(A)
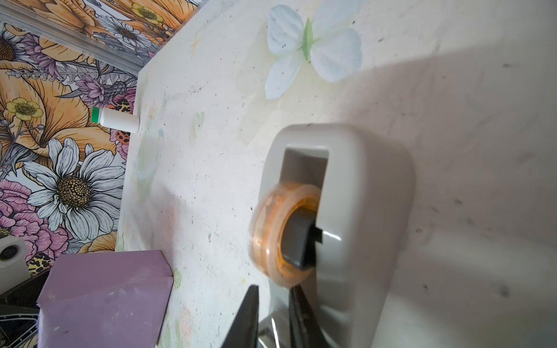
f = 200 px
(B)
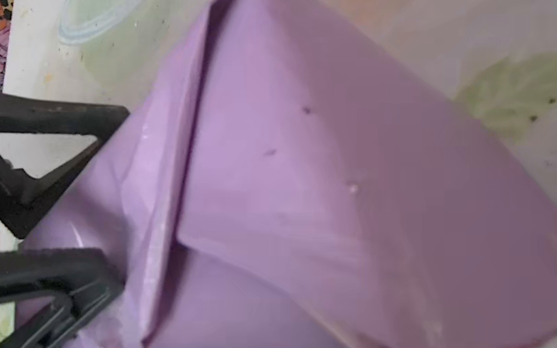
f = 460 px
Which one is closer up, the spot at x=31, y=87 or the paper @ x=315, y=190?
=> the paper @ x=315, y=190
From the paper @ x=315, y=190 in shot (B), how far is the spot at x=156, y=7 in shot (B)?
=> about 0.318 metres
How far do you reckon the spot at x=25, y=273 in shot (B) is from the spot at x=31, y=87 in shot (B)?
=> about 0.476 metres
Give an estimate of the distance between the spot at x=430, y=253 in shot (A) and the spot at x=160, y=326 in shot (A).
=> about 0.386 metres
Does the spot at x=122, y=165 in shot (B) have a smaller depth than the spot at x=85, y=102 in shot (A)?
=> yep
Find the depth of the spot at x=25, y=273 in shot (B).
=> about 0.100 metres
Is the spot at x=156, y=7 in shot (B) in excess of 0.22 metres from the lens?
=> yep
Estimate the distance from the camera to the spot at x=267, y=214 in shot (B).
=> about 0.076 metres
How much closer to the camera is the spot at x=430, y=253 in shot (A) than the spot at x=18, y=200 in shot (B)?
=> 0.085 metres
